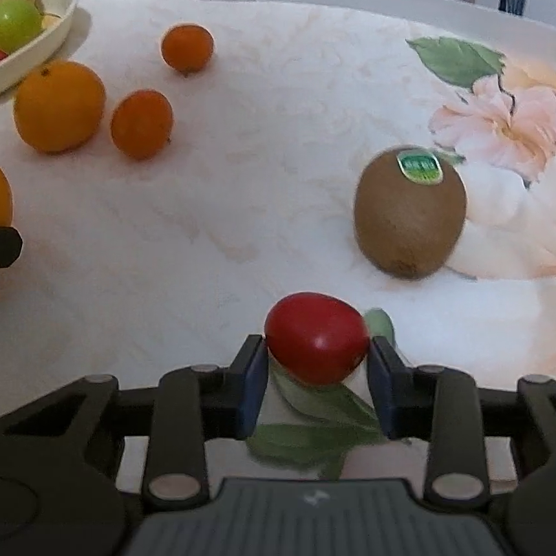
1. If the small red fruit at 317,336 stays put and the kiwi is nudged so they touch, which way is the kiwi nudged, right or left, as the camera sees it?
Left
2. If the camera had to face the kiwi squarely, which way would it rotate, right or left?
Right
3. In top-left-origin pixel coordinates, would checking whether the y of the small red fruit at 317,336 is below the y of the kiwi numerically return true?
No
